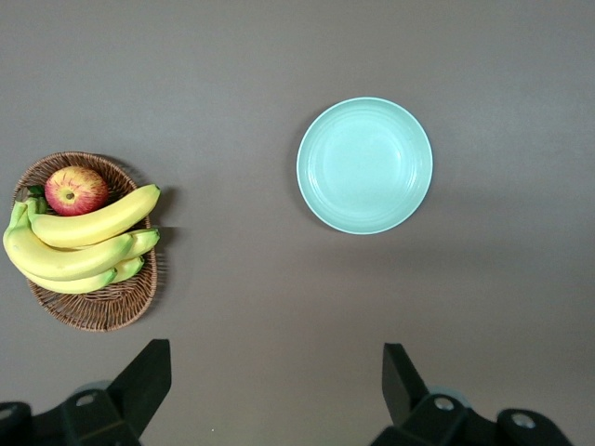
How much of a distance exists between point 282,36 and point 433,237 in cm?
38.0

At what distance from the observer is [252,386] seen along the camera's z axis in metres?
0.62

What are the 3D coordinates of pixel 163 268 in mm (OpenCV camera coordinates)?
(-221, 68, 579)

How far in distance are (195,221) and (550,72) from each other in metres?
0.58

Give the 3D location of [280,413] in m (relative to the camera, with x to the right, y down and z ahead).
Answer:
(-0.035, 0.327, 0.629)

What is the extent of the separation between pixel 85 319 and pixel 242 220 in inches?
11.70

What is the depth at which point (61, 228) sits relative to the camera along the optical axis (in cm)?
47.9

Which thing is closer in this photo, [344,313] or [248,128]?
[248,128]

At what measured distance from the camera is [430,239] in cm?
57.2

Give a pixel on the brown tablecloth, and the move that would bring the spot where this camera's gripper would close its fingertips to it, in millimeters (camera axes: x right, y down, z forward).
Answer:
(279, 298), offset (-24, 55, 425)

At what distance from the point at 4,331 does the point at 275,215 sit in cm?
49.7

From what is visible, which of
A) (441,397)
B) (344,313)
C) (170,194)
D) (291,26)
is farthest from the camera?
(344,313)

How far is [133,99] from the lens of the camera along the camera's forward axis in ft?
1.74

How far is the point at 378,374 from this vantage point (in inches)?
24.24

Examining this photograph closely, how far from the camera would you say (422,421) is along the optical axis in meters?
0.10

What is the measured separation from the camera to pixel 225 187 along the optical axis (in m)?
0.56

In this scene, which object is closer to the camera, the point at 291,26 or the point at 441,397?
the point at 441,397

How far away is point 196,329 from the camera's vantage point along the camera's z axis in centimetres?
59.9
